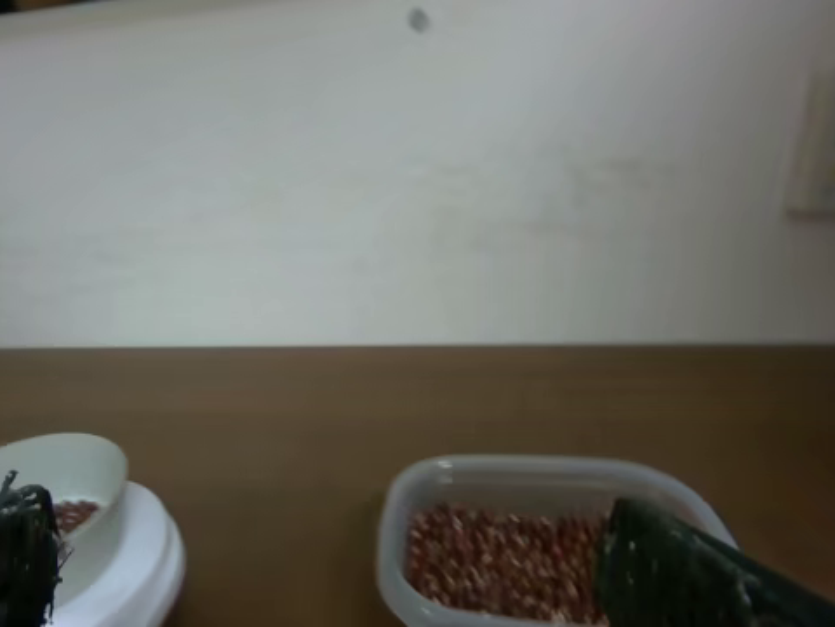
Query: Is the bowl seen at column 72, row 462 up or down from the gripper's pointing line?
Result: down
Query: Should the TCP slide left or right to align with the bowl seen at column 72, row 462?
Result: left
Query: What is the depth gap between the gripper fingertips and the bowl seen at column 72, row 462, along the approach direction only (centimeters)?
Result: 22.0
